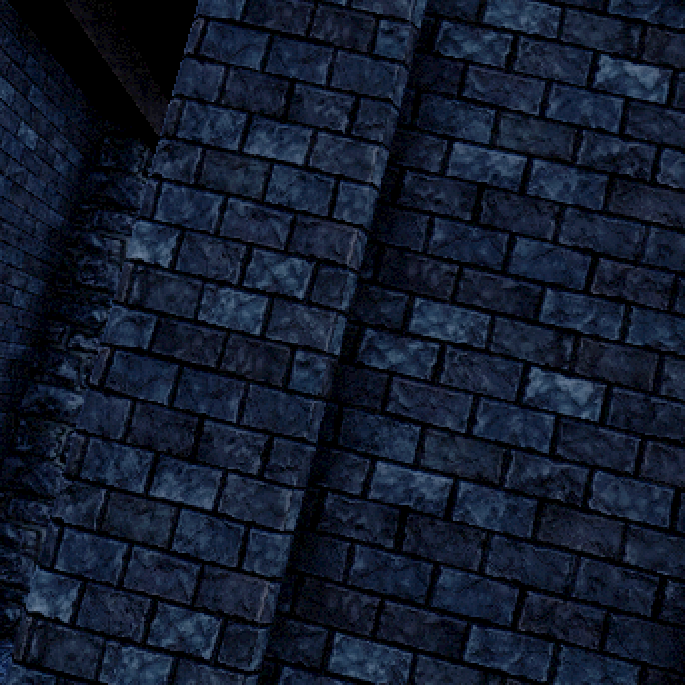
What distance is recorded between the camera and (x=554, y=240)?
291cm

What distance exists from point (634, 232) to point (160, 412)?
7.32 ft

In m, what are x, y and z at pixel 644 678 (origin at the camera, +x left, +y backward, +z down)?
(-1.27, -2.71, 1.42)

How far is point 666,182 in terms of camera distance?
2.94 meters

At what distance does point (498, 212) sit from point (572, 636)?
1.87 m

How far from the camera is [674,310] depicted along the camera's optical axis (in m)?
2.88

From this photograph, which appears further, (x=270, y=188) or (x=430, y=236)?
(x=430, y=236)

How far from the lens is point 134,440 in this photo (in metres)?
2.62

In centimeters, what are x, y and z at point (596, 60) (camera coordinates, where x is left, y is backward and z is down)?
(-118, -301, -131)

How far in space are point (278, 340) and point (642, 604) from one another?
191 centimetres

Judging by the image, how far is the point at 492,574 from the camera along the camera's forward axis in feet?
9.04

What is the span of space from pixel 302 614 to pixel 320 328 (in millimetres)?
1233

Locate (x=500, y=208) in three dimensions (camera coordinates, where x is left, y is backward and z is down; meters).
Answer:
(-0.72, -2.93, -0.61)

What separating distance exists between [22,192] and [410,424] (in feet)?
17.0

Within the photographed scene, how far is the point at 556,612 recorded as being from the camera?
2.74 metres

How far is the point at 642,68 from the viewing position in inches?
118

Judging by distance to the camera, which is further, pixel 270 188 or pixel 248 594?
pixel 270 188

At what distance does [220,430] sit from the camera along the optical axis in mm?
2627

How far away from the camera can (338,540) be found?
2.77 meters

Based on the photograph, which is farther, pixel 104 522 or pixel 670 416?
pixel 670 416

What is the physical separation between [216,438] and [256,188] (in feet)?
3.51
